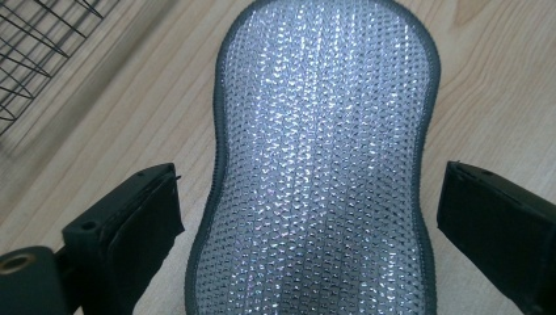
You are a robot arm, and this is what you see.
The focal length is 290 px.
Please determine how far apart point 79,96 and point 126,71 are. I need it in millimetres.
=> About 28 millimetres
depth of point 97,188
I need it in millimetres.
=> About 141 millimetres
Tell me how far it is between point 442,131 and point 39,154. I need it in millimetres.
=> About 200 millimetres
